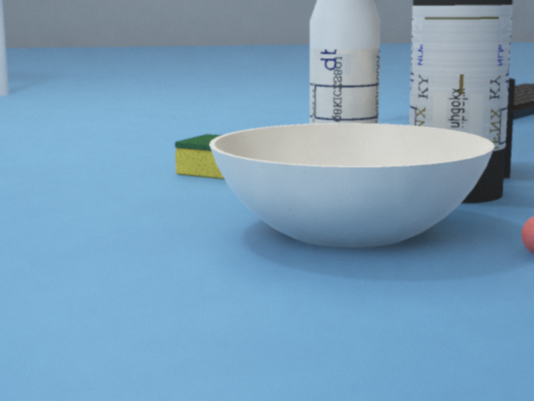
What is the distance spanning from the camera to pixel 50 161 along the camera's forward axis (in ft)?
2.908

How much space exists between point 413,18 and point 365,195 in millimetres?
234

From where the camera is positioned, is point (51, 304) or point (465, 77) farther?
point (465, 77)

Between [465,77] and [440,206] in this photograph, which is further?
[465,77]

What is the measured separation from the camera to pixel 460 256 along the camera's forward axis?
21.41 inches

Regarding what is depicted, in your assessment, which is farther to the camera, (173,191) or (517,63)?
(517,63)

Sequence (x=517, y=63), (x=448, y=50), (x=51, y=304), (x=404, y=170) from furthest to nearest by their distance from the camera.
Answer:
(x=517, y=63)
(x=448, y=50)
(x=404, y=170)
(x=51, y=304)

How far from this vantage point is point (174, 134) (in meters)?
1.067

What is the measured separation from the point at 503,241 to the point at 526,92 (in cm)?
83.5

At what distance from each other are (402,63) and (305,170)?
179.9 centimetres

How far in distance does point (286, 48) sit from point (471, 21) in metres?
2.468

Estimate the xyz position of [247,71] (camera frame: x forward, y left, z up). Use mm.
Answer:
(2042, 45, 297)

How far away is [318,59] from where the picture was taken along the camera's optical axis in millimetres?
748

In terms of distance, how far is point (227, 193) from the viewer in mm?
731

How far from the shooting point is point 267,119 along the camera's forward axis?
1199 mm

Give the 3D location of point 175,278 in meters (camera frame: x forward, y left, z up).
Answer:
(0.505, 0.052, -0.045)

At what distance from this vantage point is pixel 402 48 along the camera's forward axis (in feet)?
9.929

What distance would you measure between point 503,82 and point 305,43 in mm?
2698

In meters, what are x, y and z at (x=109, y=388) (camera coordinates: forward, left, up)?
(0.362, 0.064, -0.077)

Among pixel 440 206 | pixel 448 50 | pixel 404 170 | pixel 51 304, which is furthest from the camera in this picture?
pixel 448 50

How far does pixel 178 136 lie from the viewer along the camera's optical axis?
104.7cm

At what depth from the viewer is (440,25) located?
0.665 meters

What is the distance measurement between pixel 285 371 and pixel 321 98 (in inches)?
16.12
